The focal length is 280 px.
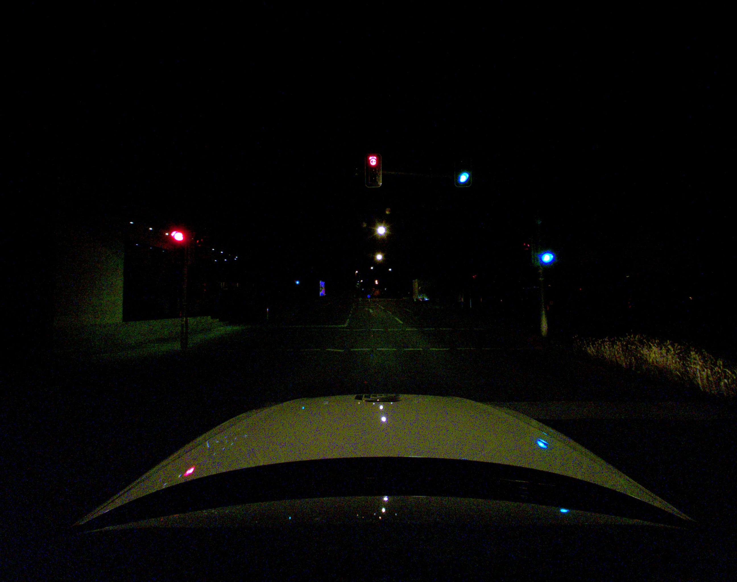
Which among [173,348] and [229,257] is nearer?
[173,348]

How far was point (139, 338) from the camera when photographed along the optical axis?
7.80 m

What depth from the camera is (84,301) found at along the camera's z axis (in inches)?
251

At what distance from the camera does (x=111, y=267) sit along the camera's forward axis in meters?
7.07

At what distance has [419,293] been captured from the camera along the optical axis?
31.6 meters

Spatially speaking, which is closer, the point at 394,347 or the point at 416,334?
the point at 394,347

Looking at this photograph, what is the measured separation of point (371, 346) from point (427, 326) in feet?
16.4

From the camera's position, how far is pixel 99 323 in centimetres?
672

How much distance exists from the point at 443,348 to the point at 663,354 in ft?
13.7

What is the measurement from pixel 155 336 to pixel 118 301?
5.25 ft

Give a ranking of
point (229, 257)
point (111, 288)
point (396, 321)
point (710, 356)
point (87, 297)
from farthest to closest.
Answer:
point (396, 321)
point (229, 257)
point (111, 288)
point (87, 297)
point (710, 356)

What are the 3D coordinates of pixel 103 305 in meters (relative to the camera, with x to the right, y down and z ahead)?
(-6.68, 0.38, 6.82)

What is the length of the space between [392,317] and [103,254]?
41.5 feet

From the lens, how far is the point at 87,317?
21.1 feet

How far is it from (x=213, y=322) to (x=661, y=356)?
13392 mm

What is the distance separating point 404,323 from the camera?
519 inches

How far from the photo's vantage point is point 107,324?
22.7ft

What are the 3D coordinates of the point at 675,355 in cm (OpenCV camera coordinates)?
(549, 119, 502)

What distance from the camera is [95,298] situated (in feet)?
21.8

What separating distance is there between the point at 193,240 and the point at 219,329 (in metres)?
4.47

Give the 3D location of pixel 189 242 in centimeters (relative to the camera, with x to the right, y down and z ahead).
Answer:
(-525, -131, 787)

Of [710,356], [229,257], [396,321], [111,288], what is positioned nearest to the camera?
[710,356]

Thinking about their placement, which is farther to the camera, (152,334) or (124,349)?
(152,334)
